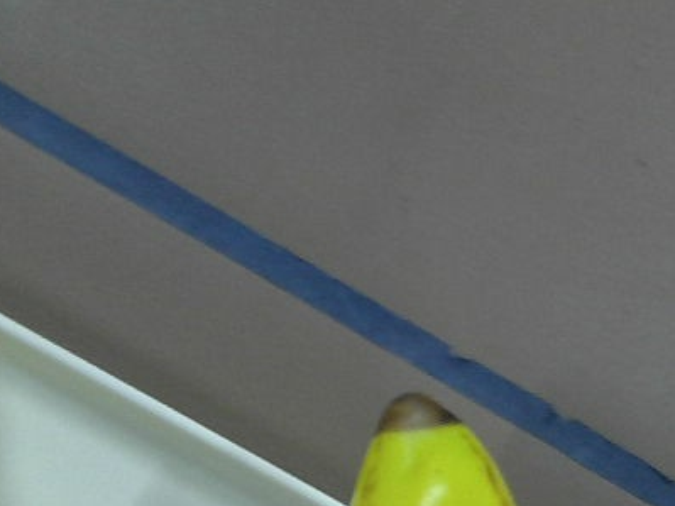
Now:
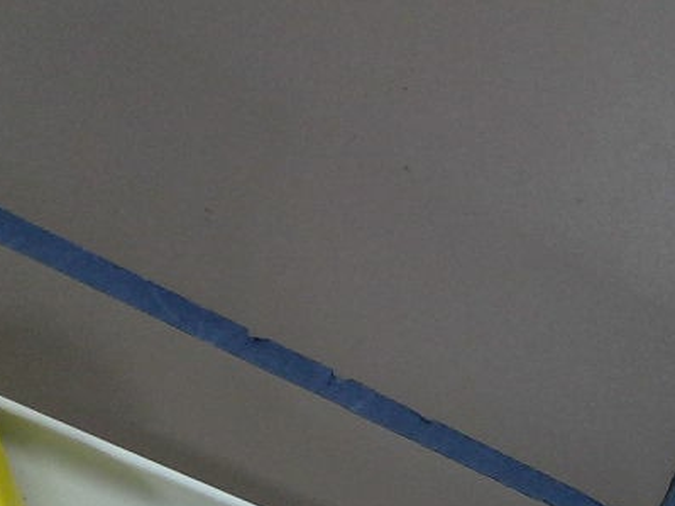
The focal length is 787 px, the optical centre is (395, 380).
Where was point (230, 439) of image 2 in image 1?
hidden
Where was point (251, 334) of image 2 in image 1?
[453, 352]
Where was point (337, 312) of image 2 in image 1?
[560, 333]
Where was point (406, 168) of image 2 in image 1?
[650, 162]
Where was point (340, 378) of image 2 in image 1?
[561, 417]
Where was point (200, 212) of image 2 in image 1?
[401, 200]
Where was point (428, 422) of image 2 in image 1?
[670, 482]
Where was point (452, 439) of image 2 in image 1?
out of view
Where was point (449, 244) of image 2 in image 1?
out of view
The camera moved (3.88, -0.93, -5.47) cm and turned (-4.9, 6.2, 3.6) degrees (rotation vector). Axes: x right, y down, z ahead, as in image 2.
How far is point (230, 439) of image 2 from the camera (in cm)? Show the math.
Match in image 1: hidden, so can't triangulate
Depth ~ 24.9 cm
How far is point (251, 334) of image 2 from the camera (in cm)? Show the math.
Match in image 1: (453, 352)
Lens distortion: small
With the camera's turn undone = (453, 352) rotated by (4.9, -6.2, -3.6) degrees = (364, 283)
Disparity in x = 364 - 251 = 113 px
Pixels from centre = 364 - 395 = -31 px
Depth = (focal length * move right - pixels from centre * move ahead) / disparity = (787 * 3.88 - (-31) * (-5.47)) / 113 = (3053.56 - 169.57) / 113 = 2883.99 / 113 = 25.5 cm
